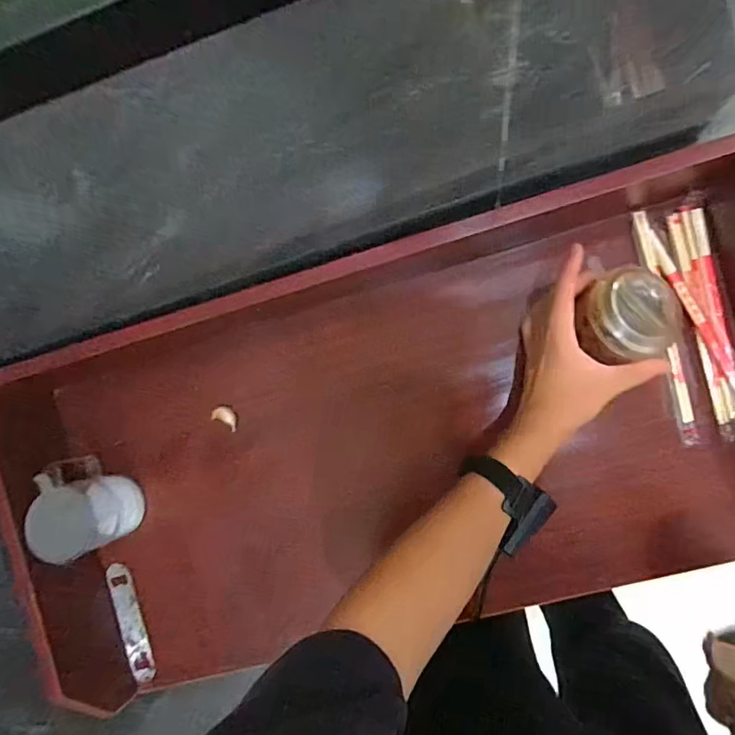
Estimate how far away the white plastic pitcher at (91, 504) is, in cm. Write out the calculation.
Edge pixels: (26, 512), (145, 512)
True span ≈ 13.9 cm
Apparent span = 145 - 26 = 119 px
Focal length ≈ 510 px
Depth = focal length × true span / apparent span = 510 × 13.9 / 119 = 59.6 cm
